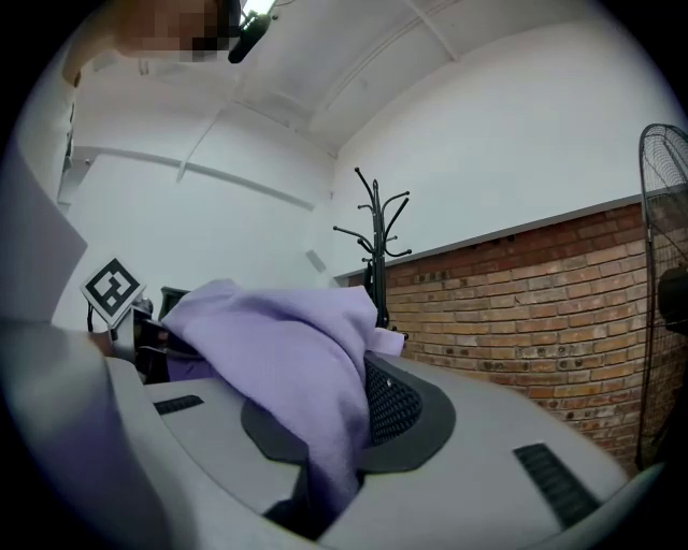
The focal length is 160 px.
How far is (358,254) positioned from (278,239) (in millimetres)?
695

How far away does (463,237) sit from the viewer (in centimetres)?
63.1

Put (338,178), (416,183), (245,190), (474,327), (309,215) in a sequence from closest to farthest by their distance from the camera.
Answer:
(474,327)
(416,183)
(245,190)
(309,215)
(338,178)

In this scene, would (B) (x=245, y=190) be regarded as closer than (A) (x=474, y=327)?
No

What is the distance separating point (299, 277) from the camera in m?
1.367

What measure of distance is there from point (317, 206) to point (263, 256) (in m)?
0.736

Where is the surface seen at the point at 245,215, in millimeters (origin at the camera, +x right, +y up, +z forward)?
(-839, 474, 1145)

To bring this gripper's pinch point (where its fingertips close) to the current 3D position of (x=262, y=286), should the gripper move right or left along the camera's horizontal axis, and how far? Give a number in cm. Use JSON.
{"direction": "left", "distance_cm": 65.6}

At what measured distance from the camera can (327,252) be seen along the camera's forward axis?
1445 millimetres

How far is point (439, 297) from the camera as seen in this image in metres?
0.820

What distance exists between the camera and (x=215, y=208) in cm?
99.7

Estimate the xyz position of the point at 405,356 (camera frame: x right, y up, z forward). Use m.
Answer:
(0.344, -0.502, 0.899)

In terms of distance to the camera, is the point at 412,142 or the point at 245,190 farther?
the point at 245,190

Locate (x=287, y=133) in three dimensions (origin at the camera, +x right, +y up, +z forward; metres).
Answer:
(-0.699, 1.590, 1.437)

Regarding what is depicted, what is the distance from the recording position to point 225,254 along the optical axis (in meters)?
1.020

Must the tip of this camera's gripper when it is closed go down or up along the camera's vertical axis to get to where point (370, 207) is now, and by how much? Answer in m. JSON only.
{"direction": "up", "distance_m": 0.373}

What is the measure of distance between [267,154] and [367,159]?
974 millimetres

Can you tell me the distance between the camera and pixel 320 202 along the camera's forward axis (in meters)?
1.601

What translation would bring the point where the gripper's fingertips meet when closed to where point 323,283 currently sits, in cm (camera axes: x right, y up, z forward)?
(-22.7, -3.0, 133.0)

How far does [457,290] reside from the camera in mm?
745

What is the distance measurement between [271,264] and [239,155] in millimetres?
1069

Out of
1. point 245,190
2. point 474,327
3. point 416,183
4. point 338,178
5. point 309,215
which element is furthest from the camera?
point 338,178

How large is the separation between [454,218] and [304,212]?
128.6 cm

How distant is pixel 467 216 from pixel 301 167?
1.626m

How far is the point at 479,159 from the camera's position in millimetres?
570

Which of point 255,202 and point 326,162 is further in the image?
point 326,162

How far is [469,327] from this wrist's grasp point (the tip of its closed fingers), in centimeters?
83.6
